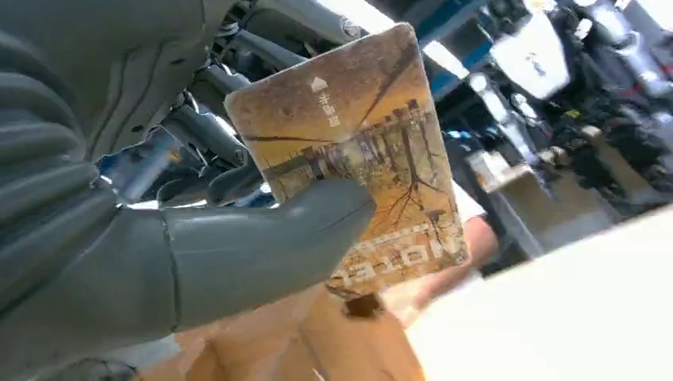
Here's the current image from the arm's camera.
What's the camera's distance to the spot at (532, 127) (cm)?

204.0cm

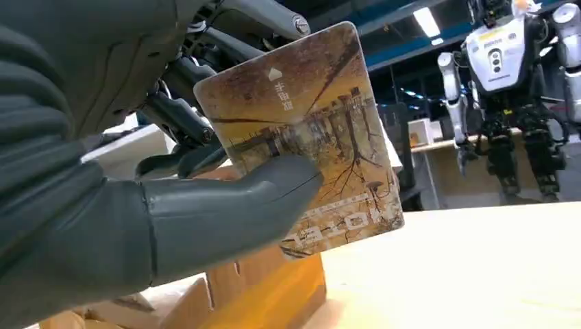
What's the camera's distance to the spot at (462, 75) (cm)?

206.8cm

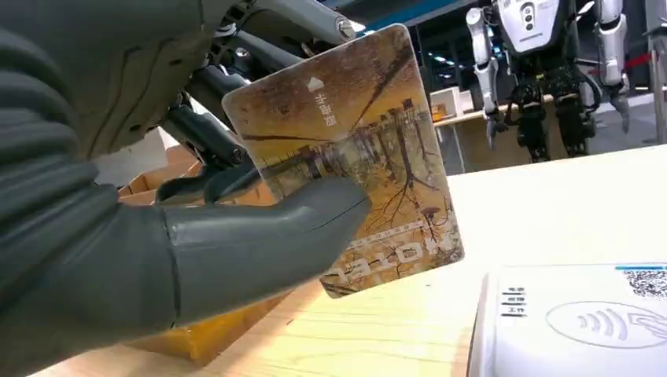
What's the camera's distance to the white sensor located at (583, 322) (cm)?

12.2cm

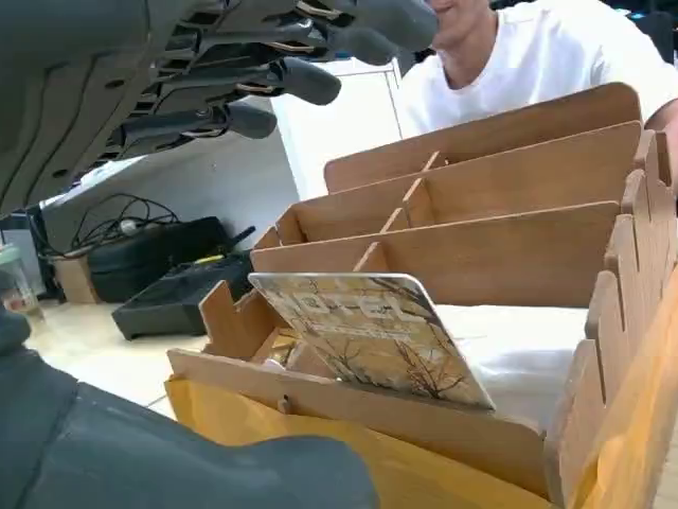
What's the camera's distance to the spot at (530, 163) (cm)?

23.1cm

